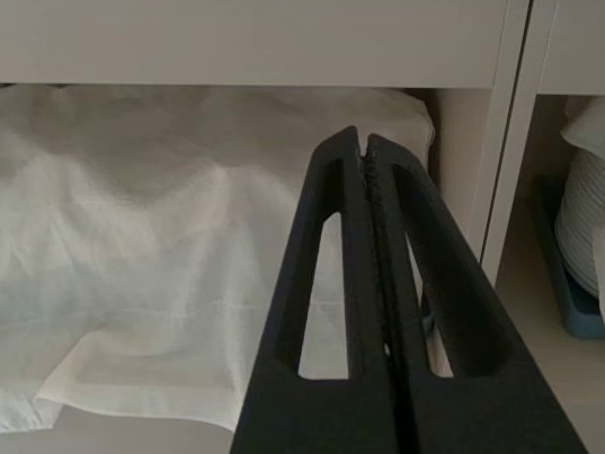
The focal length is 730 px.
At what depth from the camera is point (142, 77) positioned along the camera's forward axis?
54.6cm

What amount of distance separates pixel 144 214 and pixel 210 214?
7.0cm

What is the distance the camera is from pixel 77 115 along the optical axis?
2.696ft

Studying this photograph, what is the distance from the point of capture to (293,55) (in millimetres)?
528

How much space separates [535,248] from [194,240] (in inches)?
17.87

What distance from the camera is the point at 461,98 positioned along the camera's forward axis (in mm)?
676

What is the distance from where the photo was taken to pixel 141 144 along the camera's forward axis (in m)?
0.79

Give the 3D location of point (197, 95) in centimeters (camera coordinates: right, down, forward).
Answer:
(-12.2, -15.4, 83.8)

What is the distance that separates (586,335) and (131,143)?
1.852 feet

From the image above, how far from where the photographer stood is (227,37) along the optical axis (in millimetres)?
519

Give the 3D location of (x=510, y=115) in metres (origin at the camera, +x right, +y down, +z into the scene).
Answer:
(0.161, -0.087, 0.562)

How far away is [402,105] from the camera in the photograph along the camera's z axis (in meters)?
0.81

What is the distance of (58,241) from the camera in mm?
794

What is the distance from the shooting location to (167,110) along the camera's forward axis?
82.4 cm

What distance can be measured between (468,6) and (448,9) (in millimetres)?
13

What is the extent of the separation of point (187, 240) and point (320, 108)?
0.681 feet

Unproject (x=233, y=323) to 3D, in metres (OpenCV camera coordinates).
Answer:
(-0.074, 0.102, 0.790)

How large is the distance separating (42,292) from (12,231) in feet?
0.26
